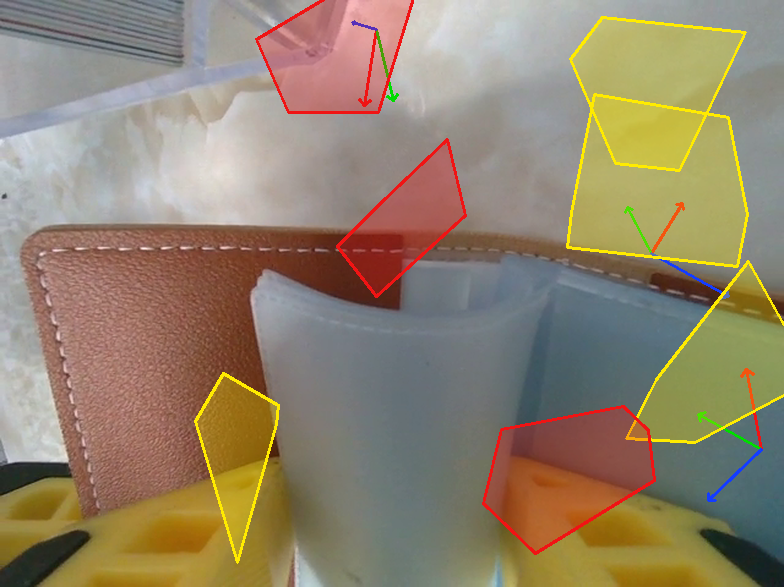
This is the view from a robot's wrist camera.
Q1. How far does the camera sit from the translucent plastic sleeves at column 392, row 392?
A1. 2.6 inches

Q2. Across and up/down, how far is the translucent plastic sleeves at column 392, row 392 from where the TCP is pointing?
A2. 0.0 inches left, 1.2 inches up

